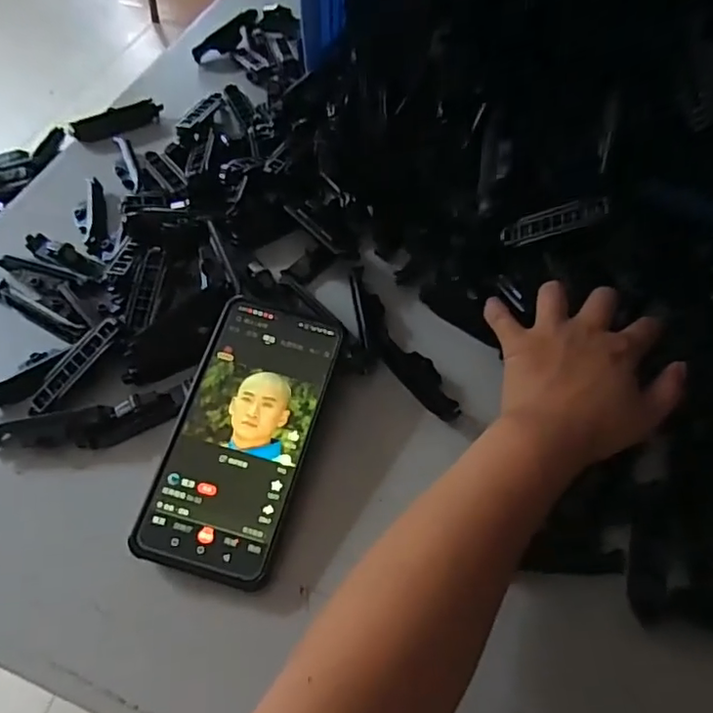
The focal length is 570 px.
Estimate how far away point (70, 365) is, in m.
0.369
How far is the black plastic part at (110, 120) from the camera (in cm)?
51.4
